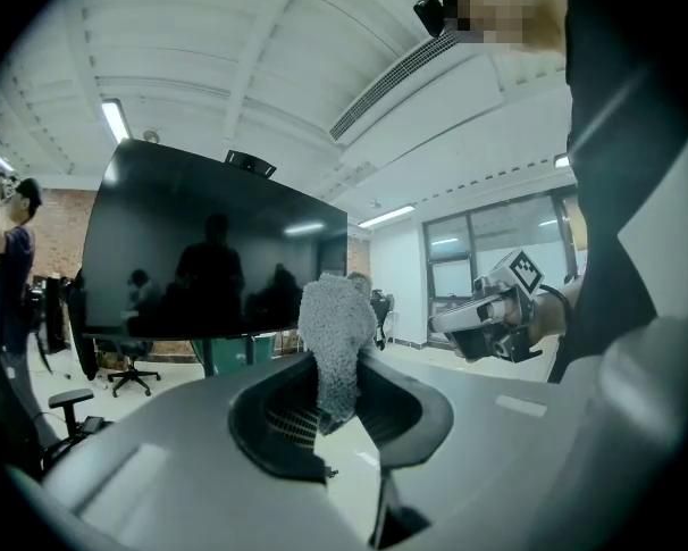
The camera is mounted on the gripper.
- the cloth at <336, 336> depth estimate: 4 inches
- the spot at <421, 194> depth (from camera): 116 inches
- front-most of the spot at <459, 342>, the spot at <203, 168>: the spot at <459, 342>
